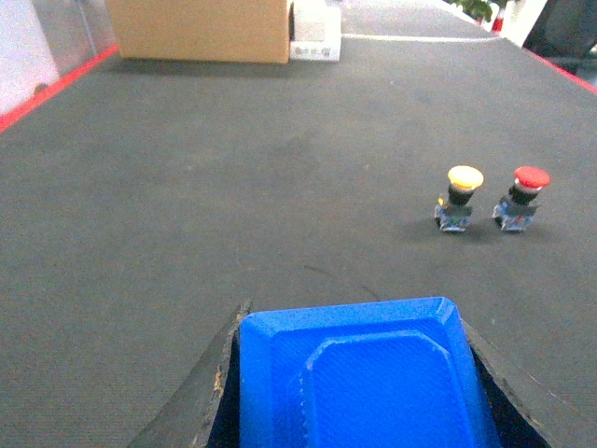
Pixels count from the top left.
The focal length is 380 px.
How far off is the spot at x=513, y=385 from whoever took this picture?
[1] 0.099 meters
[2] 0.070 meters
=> [2] 0.070 meters
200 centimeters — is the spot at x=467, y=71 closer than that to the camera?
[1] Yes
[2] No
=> [1] Yes
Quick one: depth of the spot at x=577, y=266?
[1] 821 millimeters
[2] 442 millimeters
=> [2] 442 millimeters
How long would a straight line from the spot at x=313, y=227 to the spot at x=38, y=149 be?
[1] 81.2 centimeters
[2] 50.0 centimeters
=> [2] 50.0 centimeters
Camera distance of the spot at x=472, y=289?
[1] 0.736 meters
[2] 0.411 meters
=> [2] 0.411 meters
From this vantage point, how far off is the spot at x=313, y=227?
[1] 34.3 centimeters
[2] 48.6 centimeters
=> [2] 48.6 centimeters
